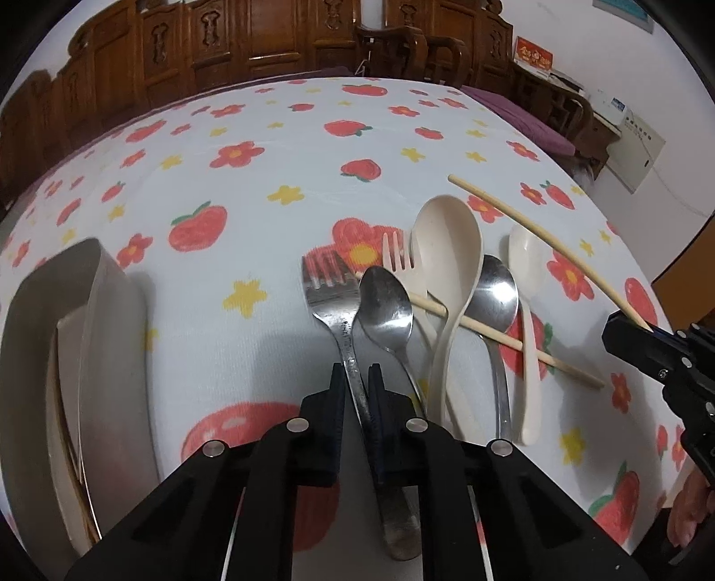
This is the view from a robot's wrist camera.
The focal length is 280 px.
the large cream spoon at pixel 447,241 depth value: 146 mm.
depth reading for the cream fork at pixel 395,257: 164 mm.
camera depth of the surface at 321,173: 214 mm.
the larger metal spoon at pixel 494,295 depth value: 139 mm.
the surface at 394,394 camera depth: 99 mm.
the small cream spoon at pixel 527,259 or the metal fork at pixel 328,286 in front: The metal fork.
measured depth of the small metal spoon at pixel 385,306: 136 mm.
